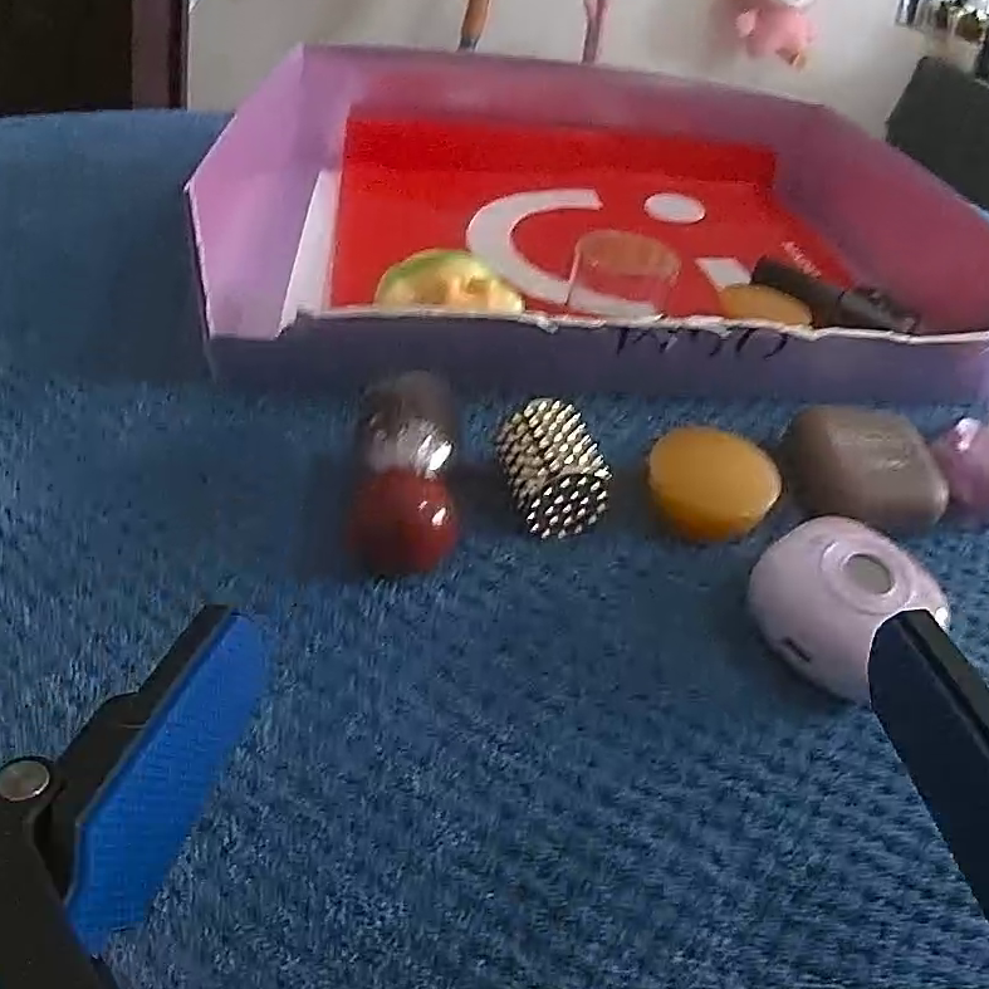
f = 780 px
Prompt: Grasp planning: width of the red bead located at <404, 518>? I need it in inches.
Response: 1.0 in

